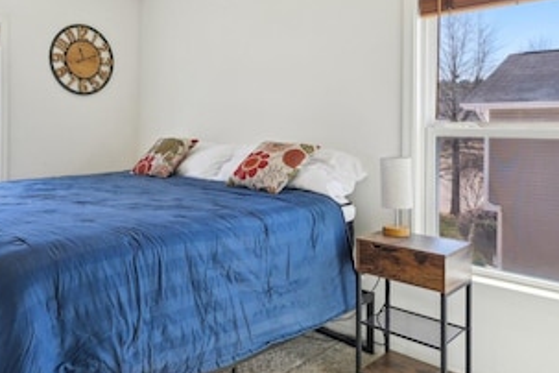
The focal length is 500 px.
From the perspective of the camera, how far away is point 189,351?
195cm

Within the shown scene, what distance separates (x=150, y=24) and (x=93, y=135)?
3.68 feet

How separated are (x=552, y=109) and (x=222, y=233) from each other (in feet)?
5.25

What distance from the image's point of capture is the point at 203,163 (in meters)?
3.38

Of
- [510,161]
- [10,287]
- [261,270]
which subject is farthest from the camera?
[510,161]

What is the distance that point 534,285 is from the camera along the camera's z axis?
8.66ft

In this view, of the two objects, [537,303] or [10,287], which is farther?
[537,303]

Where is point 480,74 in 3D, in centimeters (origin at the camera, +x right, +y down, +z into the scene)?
(97, -58, 272)

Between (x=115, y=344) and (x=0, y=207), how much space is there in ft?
3.21

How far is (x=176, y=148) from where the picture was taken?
3.55 m

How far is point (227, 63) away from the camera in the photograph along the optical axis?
12.0 ft

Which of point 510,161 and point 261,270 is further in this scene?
point 510,161

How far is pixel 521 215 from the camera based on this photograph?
8.80 ft

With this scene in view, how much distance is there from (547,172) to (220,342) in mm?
1672

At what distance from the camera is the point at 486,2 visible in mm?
2583

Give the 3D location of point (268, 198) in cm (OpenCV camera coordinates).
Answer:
(-8, 5, 263)

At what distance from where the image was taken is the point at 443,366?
2353mm

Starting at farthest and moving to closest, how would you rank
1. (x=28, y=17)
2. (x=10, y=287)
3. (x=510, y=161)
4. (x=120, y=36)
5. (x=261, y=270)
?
(x=120, y=36)
(x=28, y=17)
(x=510, y=161)
(x=261, y=270)
(x=10, y=287)

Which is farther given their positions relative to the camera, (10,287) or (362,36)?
(362,36)

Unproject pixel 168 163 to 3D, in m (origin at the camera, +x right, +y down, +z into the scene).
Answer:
(-0.79, -0.16, 3.45)

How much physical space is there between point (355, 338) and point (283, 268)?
2.50 feet

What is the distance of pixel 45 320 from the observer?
1473 mm

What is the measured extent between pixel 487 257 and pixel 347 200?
0.70m
